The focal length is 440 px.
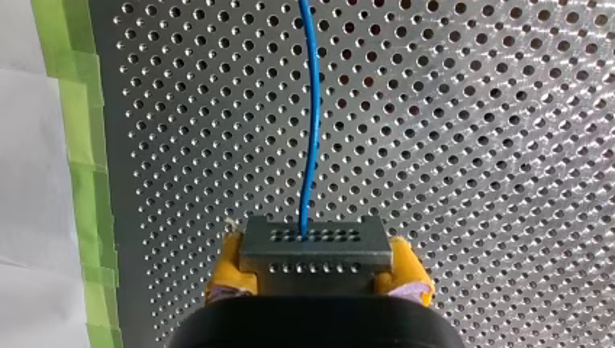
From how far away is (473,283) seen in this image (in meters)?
0.43

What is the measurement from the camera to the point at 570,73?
0.34m

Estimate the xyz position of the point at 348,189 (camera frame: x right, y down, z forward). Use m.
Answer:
(0.037, 0.003, 0.404)

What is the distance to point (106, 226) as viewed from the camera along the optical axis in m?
0.46

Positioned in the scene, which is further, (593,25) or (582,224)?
(582,224)

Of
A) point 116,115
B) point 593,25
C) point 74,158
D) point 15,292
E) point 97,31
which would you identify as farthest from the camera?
point 15,292

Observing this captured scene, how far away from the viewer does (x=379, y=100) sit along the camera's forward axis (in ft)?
1.19

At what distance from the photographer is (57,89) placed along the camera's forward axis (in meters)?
0.40

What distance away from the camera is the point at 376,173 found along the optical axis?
0.40 m

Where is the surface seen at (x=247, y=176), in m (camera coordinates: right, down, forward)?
(-0.058, -0.010, 0.411)

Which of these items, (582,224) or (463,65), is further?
(582,224)

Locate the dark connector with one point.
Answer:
(315,251)

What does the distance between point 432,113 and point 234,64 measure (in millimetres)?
170

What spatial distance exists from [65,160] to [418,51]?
13.59 inches

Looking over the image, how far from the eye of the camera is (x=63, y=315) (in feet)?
1.76

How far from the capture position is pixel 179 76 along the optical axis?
375mm

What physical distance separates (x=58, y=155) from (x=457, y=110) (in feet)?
1.23

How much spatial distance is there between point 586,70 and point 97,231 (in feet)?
1.55
